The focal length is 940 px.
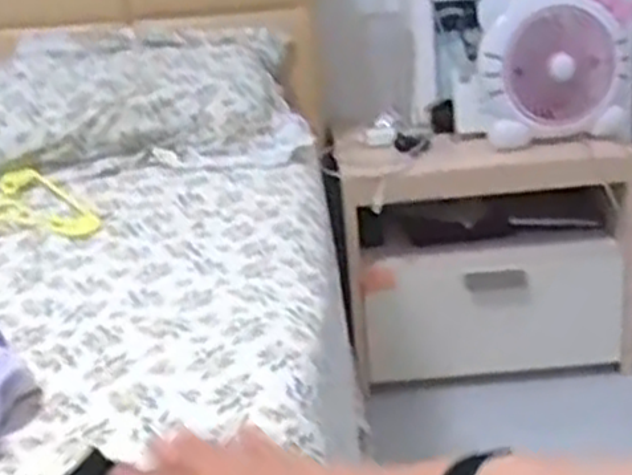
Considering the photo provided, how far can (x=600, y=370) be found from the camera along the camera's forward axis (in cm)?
156.5

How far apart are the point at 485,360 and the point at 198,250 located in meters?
0.761

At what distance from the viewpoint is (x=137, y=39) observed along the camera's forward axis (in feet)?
4.764

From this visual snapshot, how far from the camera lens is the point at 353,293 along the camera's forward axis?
150.6cm

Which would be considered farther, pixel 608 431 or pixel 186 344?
pixel 608 431

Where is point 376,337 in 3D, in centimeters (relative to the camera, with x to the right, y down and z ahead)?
(10.0, 16.3, 153.4)

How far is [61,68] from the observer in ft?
4.600

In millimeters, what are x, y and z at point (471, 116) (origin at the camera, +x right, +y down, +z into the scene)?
(252, -197, 1525)

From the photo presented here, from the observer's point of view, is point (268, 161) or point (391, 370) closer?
point (268, 161)

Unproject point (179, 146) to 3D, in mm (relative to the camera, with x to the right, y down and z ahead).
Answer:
(-180, -120, 1239)

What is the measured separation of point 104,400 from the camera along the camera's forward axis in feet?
2.280

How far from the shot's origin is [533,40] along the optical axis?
4.566 feet

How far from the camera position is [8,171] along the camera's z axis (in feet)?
3.956

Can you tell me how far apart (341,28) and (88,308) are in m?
0.893

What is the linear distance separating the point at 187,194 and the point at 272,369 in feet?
1.462

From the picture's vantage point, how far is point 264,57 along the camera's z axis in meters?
1.428

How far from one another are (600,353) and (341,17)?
0.710 m

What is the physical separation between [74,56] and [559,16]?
2.412ft

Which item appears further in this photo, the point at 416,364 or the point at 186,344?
the point at 416,364

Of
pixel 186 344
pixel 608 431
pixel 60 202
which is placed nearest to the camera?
pixel 186 344

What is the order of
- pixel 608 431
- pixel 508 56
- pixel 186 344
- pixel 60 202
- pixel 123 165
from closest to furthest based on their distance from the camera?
pixel 186 344, pixel 60 202, pixel 123 165, pixel 508 56, pixel 608 431

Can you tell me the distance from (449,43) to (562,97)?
0.228 m

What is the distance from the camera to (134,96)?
1227 millimetres
